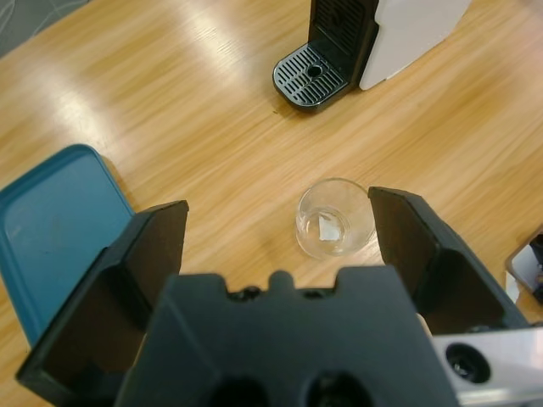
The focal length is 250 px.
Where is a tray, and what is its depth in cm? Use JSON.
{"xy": [51, 230], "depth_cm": 31.3}
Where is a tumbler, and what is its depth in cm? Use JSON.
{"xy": [333, 218], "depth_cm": 30.8}
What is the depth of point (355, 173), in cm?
32.1
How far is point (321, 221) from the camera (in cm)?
30.6
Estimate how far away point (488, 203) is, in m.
0.307
